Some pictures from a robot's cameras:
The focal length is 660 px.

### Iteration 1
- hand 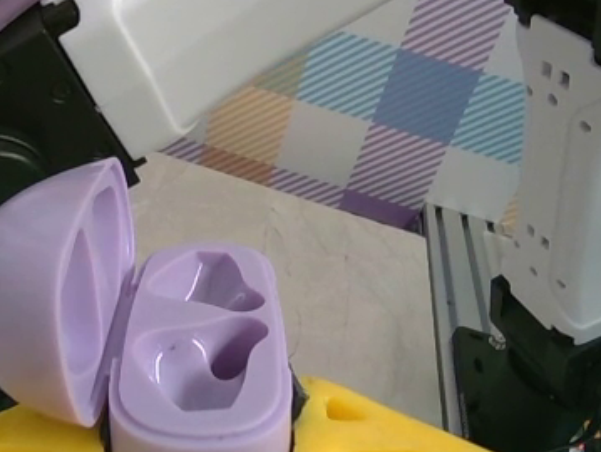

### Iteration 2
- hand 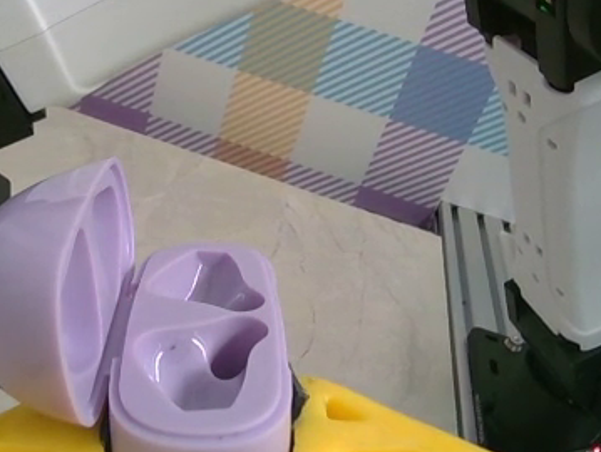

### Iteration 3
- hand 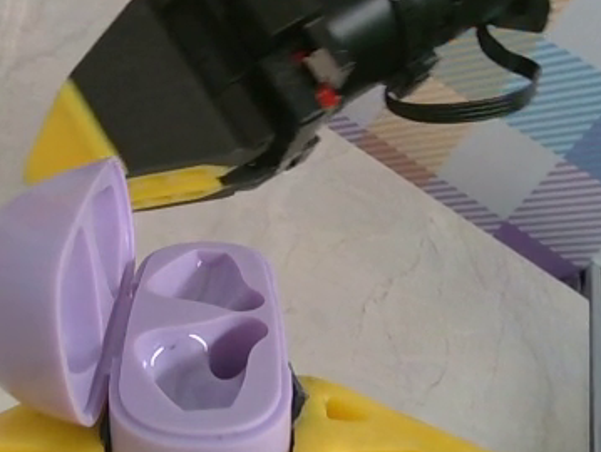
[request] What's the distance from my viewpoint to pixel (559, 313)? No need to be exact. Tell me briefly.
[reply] Pixel (559, 313) is at a depth of 62 centimeters.
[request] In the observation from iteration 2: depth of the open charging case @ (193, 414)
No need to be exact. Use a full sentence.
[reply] The camera is separated from the open charging case @ (193, 414) by 7 centimeters.
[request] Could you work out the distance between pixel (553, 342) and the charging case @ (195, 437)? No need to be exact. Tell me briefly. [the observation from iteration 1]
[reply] From pixel (553, 342) to the charging case @ (195, 437) it is 39 centimeters.
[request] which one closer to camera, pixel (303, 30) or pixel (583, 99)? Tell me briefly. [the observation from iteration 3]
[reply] Depth-wise, of pixel (303, 30) and pixel (583, 99), the nearer is pixel (303, 30).
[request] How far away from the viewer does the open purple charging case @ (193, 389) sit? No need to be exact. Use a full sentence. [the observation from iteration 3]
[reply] Relative to the camera, the open purple charging case @ (193, 389) sits at a depth of 8 centimeters.
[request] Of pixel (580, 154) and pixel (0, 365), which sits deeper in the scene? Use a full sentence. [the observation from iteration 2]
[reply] Of the two, pixel (580, 154) and pixel (0, 365), the farther is pixel (580, 154).
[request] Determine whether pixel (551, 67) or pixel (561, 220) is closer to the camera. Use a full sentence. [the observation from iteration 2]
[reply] Weighing pixel (551, 67) against pixel (561, 220) for camera distance, the nearer is pixel (551, 67).
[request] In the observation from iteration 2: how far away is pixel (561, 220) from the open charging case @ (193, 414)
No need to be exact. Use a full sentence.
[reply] Going straight from the open charging case @ (193, 414) to pixel (561, 220) covers 31 centimeters.
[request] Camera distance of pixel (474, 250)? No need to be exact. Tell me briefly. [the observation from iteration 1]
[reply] The photo places pixel (474, 250) at a depth of 73 centimeters.
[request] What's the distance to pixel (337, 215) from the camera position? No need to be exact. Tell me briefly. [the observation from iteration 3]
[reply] The camera depth at pixel (337, 215) is 57 centimeters.
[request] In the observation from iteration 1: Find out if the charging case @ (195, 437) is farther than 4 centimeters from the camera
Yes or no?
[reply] Yes.
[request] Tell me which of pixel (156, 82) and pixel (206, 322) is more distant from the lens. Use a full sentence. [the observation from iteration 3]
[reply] Depth comparison of pixel (156, 82) and pixel (206, 322): the farther is pixel (156, 82).
